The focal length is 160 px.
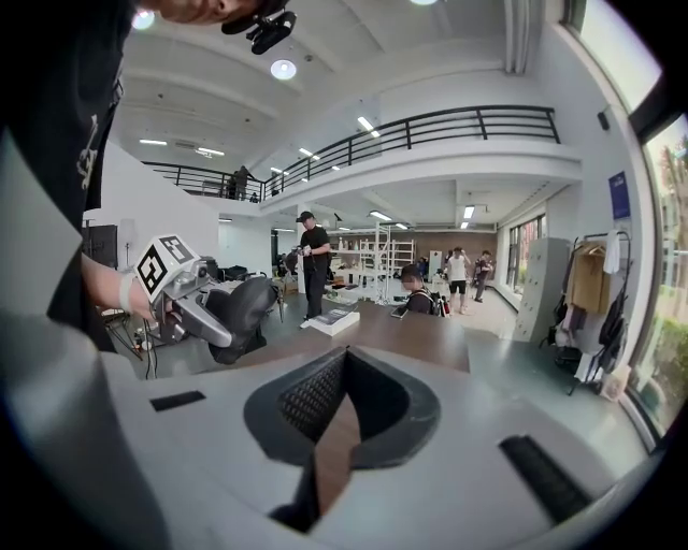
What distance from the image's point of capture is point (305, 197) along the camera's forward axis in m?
3.73

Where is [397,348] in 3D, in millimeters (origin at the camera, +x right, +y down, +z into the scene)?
(236, 362, 688)

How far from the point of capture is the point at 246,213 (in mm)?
4880

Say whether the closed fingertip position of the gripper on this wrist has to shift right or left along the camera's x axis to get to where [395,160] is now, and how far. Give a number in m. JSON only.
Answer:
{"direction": "right", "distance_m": 0.809}

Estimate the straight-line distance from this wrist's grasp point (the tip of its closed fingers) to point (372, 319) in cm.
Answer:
95.0

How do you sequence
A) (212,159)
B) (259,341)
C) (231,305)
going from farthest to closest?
(212,159) > (259,341) > (231,305)

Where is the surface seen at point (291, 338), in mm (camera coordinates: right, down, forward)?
(-265, 336, 737)

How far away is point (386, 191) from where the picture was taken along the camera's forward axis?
362.1cm

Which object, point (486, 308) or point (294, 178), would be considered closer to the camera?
point (486, 308)

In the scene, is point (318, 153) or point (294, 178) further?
point (294, 178)

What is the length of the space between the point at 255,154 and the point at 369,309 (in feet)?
26.03

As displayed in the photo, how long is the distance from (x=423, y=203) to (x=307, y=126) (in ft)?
14.12

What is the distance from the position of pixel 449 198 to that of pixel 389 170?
2119 millimetres

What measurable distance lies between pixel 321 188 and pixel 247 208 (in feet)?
10.52

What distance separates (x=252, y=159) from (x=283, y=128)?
2.52 metres

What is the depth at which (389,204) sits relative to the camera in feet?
14.38

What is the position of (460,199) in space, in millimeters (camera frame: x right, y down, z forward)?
(2754, -1714, 3245)

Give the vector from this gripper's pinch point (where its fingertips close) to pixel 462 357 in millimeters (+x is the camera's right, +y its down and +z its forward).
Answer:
(527, 334, 474)

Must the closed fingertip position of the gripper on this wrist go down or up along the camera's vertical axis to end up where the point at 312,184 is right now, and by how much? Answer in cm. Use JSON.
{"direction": "up", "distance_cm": 204.1}

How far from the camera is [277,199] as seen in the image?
4.31 m

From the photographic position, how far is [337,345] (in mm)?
715

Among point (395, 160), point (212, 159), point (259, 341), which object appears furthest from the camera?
point (212, 159)

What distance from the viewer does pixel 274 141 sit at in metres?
4.76

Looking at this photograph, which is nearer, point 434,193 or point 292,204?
point 434,193

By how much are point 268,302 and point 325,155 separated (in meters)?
4.68

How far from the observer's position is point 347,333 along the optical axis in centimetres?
82.2

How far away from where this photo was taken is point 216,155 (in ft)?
17.83
